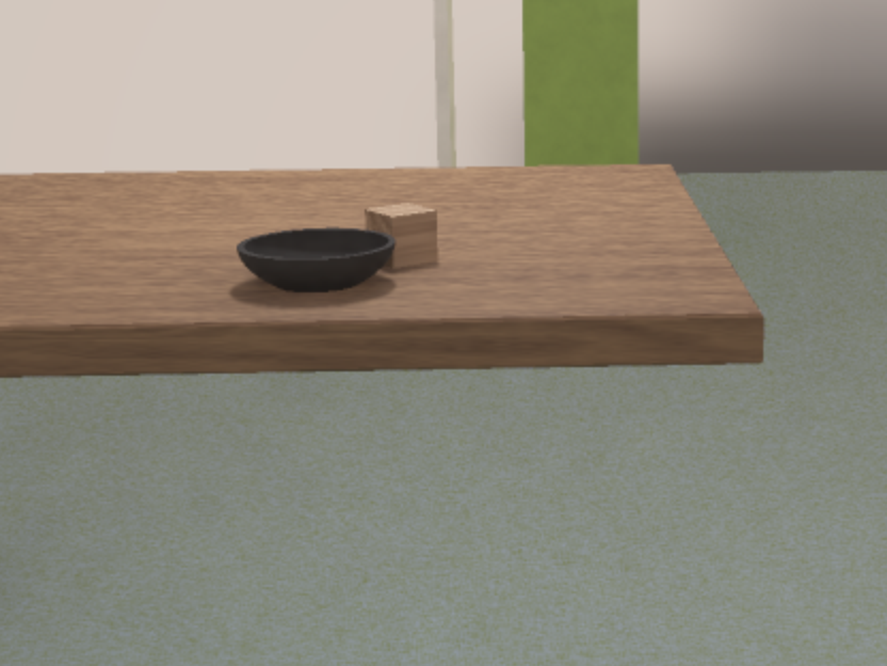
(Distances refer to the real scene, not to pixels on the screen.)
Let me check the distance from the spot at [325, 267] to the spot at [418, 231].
108 mm

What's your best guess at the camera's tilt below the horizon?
15°

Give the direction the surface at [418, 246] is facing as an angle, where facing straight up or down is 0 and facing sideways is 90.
90°

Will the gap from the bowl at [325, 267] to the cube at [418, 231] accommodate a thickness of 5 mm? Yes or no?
yes

